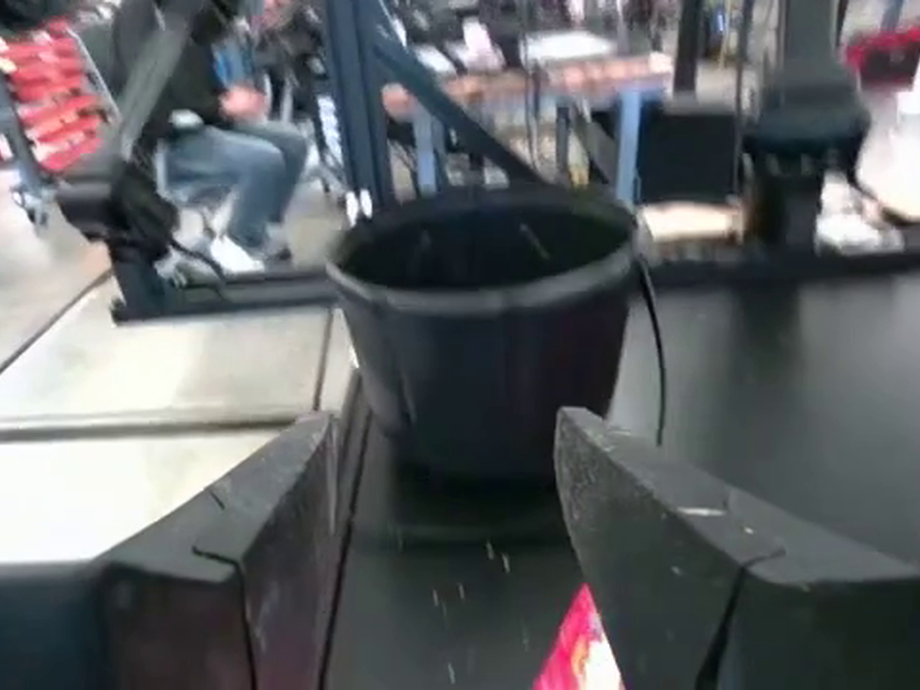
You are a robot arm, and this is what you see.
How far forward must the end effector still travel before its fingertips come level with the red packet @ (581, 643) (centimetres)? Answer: 10.6
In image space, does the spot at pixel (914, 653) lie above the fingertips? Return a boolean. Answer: False
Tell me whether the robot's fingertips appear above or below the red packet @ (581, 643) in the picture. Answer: Above
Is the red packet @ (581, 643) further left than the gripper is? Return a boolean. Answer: False
